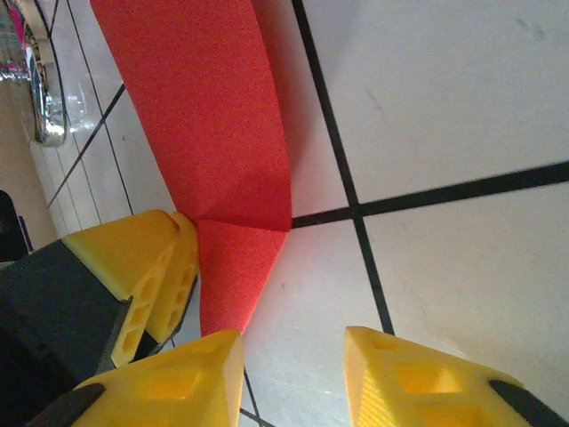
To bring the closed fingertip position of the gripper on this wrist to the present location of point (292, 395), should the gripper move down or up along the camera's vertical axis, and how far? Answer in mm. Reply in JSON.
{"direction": "down", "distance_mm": 45}

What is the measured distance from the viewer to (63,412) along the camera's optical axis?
0.057 meters

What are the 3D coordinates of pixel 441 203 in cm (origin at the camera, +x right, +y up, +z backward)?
(3.8, 0.3, -8.4)

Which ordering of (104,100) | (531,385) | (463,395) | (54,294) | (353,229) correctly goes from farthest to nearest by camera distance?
(104,100) → (54,294) → (353,229) → (531,385) → (463,395)

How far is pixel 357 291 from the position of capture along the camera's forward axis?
11.1 cm

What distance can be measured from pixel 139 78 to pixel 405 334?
0.152m

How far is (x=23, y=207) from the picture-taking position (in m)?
0.589

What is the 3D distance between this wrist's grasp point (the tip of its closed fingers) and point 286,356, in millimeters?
62

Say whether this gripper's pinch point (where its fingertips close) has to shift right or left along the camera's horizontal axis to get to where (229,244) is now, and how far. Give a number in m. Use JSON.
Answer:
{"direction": "left", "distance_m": 0.026}

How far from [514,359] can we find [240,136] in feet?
0.338

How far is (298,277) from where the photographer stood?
13.1cm

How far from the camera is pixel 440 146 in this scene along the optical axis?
80 millimetres

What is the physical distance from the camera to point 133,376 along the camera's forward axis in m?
0.067

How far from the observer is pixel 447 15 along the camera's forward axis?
0.072 metres

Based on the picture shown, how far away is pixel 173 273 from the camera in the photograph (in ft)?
0.551

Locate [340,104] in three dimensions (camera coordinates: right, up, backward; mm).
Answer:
(16, 31, -98)

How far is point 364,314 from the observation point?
0.111m

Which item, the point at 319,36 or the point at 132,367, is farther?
the point at 319,36

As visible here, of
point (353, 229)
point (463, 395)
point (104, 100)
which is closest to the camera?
point (463, 395)

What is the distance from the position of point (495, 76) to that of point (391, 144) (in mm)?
27

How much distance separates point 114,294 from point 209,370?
0.074 metres

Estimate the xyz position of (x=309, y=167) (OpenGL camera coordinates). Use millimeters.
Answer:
(8, 16, -113)

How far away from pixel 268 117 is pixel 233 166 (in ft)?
0.090

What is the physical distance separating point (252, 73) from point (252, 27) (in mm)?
13

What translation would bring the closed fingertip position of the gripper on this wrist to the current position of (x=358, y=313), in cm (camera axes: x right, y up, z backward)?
(2.2, 0.3, -2.0)

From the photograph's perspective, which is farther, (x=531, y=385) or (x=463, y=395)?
(x=531, y=385)

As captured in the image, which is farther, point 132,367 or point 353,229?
point 353,229
